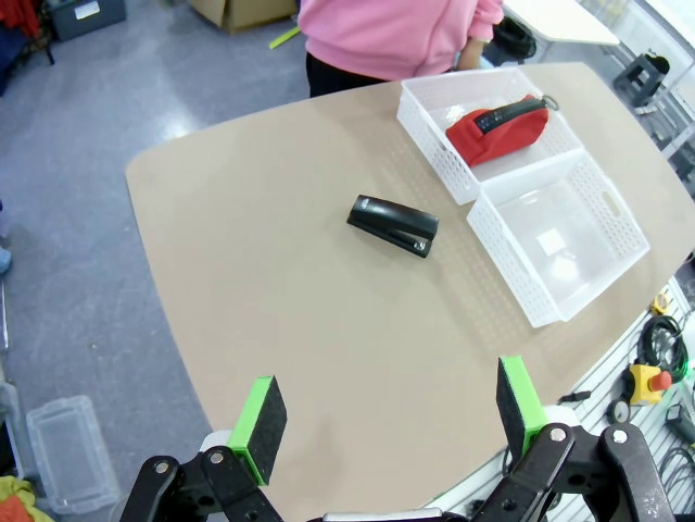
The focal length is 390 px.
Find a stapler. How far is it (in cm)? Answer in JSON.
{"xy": [393, 224], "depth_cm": 49.8}
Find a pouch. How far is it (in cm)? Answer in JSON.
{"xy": [497, 127], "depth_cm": 53.7}
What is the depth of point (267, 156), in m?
0.56
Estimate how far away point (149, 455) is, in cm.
111.5
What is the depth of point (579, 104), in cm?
79.3
